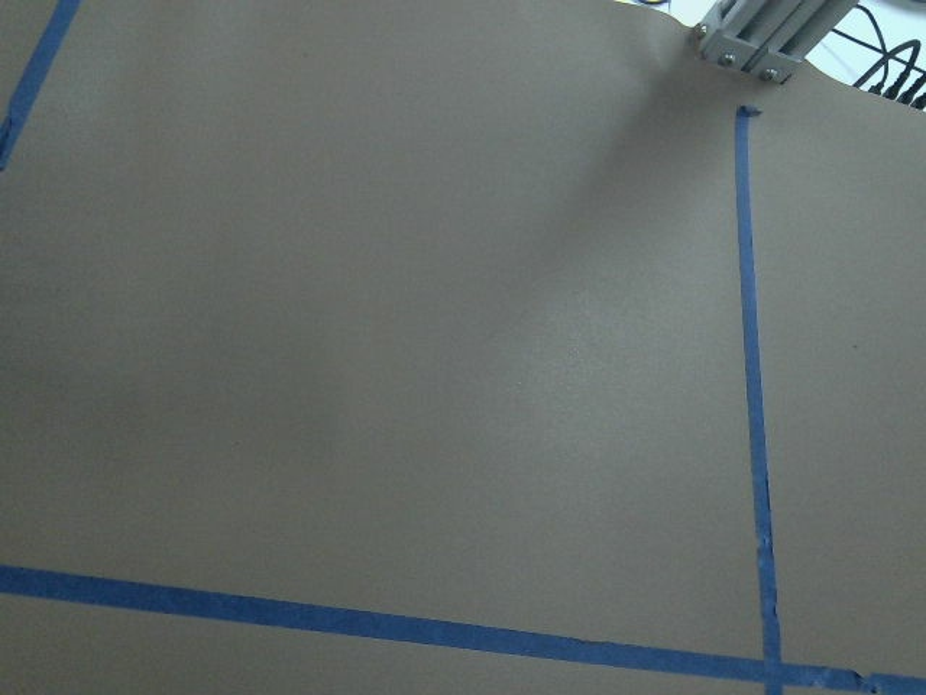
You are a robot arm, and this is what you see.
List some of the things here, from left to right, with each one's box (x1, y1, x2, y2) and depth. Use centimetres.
- blue tape: [0, 0, 81, 171]; 31.9 cm
- blue tape: [0, 565, 926, 695]; 25.4 cm
- grey metal bracket: [694, 0, 857, 84]; 43.1 cm
- blue tape: [735, 106, 783, 695]; 32.5 cm

